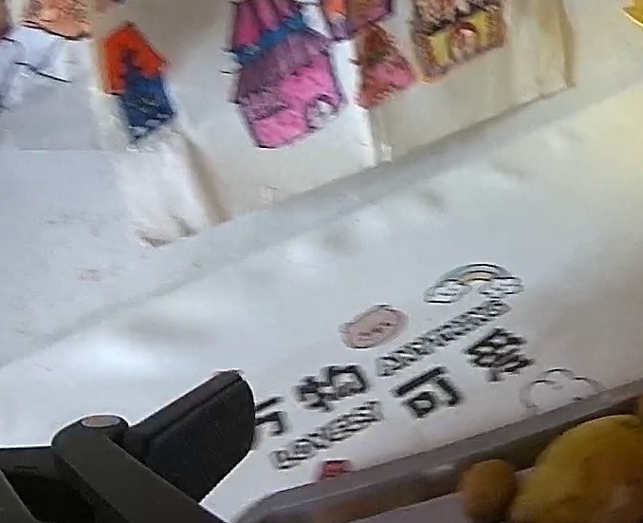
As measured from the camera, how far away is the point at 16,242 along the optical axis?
49.0 centimetres

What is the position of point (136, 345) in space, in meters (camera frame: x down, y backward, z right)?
(0.061, -0.499, -0.135)

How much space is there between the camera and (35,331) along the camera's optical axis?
527 mm

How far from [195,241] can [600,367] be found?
31.0cm

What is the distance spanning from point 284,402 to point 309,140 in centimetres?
19.9

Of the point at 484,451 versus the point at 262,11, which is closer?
the point at 484,451

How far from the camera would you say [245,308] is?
1.640 feet

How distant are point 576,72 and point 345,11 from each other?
0.230 meters

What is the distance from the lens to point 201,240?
1.762 feet

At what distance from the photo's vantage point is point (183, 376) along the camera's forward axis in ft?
1.519

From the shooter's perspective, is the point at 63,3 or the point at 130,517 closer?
the point at 130,517

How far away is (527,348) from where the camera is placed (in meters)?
0.396

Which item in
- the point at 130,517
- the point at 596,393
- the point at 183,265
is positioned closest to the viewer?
the point at 130,517

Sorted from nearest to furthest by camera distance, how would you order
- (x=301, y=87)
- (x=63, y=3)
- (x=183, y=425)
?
(x=183, y=425) → (x=63, y=3) → (x=301, y=87)

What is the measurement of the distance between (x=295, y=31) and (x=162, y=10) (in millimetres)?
96

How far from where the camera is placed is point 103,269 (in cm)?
52.4

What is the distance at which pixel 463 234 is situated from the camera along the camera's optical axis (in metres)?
0.498

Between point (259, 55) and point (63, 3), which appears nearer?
point (63, 3)

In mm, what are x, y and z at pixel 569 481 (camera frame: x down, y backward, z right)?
(92, -269, 98)

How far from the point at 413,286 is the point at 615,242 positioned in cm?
14.0

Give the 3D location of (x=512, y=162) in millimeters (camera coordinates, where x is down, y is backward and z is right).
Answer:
(-79, -553, 153)

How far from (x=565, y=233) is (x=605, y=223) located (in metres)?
0.029

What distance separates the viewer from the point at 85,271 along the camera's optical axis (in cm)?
52.0
